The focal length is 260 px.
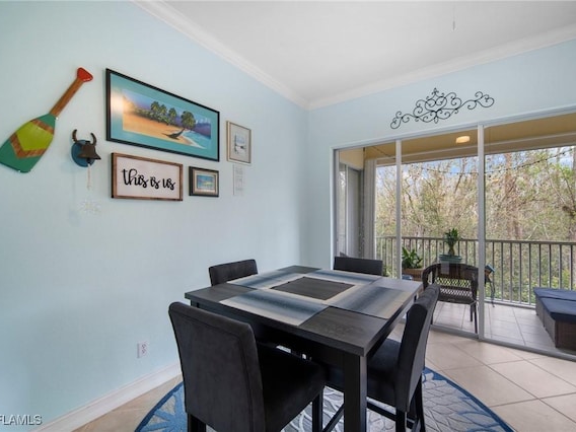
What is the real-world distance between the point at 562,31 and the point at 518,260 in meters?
2.05

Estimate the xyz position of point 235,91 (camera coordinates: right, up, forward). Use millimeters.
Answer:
(-523, 1259, 2655)

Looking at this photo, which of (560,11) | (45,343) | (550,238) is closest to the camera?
(45,343)

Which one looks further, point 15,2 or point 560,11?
point 560,11

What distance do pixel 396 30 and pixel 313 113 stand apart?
62.1 inches

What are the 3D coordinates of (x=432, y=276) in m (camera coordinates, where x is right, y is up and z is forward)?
(1.66, -0.69, 2.93)

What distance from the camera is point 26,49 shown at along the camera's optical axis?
56.6 inches

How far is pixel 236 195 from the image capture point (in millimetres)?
2663

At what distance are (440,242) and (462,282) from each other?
47 cm

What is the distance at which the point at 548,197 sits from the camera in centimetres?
236

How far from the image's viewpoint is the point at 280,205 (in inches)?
127

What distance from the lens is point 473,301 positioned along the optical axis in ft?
8.72

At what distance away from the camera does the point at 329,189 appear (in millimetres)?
3541

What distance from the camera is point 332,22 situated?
2.11 meters

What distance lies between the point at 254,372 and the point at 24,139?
5.42 feet

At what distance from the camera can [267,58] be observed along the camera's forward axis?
2.62 meters

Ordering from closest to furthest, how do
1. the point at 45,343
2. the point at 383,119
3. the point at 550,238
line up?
1. the point at 45,343
2. the point at 550,238
3. the point at 383,119

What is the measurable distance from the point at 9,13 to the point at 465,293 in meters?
4.05

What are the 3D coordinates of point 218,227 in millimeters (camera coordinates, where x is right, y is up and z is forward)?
(-650, -109, 2480)

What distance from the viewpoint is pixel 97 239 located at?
1698 millimetres

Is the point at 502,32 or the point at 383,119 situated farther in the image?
the point at 383,119

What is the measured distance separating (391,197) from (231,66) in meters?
2.28

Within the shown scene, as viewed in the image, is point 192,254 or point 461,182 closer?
point 192,254
